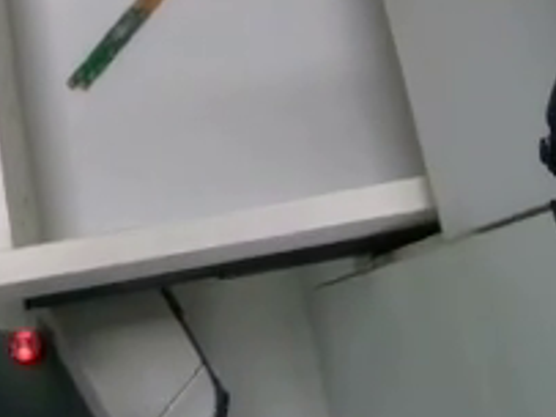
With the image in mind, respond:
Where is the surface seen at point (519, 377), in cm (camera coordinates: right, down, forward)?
(9.8, 6.9, 39.9)

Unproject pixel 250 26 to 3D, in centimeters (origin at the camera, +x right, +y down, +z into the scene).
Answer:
(-2.2, -13.5, 65.3)

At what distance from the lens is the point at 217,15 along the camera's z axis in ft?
2.137

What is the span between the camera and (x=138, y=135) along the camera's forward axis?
2.097 ft

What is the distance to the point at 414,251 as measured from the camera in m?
0.534

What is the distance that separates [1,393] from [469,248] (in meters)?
0.494

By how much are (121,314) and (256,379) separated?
25.1cm

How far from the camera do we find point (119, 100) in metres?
0.640

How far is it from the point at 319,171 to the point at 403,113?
7.4 cm

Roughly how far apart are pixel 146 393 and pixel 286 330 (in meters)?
0.248

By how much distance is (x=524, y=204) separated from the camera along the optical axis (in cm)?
36.5

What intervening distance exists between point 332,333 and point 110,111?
0.314m

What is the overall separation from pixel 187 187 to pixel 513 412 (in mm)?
296

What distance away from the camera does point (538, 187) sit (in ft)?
1.144

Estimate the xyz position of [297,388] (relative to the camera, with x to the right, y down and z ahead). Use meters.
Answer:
(0.015, 0.187, 0.978)

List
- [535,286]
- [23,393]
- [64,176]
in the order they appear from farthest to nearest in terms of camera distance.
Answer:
1. [23,393]
2. [64,176]
3. [535,286]

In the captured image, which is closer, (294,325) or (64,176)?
(64,176)

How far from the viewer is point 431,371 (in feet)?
1.761

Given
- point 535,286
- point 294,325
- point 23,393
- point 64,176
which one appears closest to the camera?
point 535,286

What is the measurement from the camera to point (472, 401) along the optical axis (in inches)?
18.47

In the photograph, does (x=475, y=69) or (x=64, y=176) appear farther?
(x=64, y=176)

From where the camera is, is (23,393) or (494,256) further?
(23,393)

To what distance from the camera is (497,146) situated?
1.245 feet
